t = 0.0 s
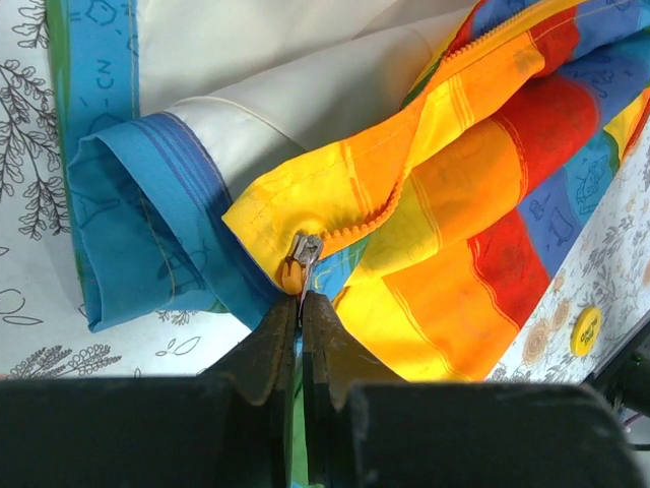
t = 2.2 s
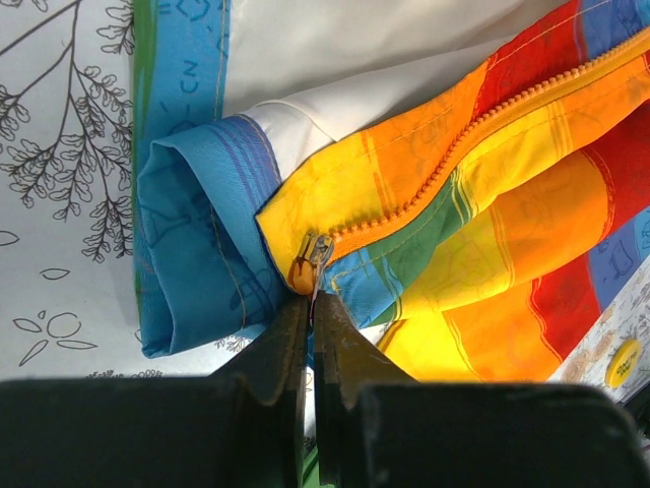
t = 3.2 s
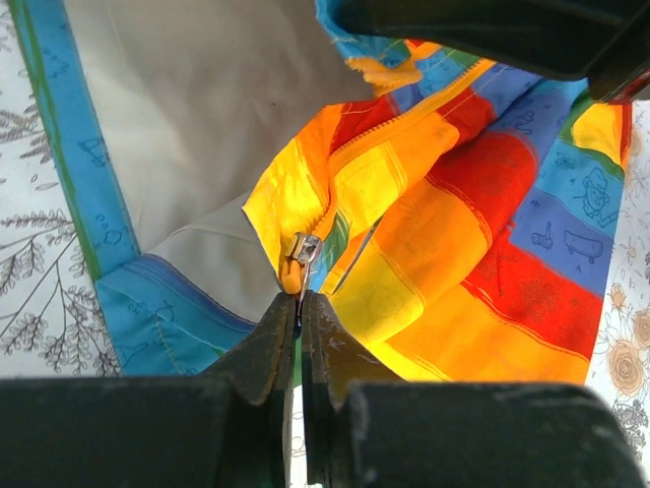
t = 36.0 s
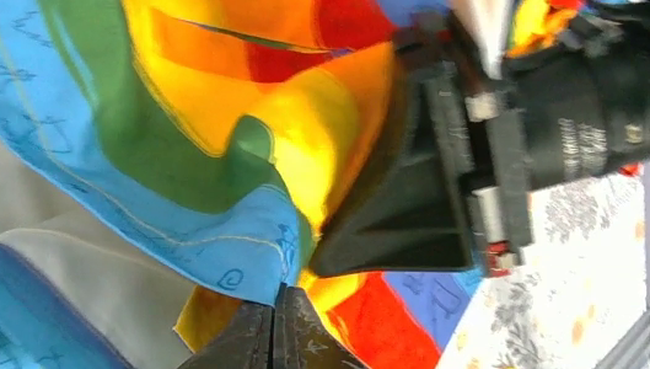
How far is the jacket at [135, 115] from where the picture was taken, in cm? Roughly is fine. 22
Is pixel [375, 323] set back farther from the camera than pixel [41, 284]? yes
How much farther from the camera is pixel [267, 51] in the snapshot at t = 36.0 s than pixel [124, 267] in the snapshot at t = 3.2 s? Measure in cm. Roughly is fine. 9
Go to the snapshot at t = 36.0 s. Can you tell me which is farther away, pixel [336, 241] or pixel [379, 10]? pixel [379, 10]
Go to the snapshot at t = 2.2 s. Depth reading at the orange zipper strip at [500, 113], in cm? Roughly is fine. 17
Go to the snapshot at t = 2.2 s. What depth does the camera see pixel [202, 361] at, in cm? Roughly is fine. 15
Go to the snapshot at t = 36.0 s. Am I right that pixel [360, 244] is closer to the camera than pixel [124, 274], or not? no
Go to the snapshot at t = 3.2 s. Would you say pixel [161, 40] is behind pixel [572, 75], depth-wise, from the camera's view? yes
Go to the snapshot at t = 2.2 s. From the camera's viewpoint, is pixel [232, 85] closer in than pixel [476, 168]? yes
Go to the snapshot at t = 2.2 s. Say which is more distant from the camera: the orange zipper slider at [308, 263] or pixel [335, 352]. orange zipper slider at [308, 263]
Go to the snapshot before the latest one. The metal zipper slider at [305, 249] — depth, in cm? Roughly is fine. 14
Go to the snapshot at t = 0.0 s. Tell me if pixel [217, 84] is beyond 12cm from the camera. yes
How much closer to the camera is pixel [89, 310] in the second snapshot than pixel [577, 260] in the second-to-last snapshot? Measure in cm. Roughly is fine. 22
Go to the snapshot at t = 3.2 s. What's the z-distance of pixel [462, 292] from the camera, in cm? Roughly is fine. 28
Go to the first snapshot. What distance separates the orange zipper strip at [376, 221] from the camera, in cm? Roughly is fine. 16
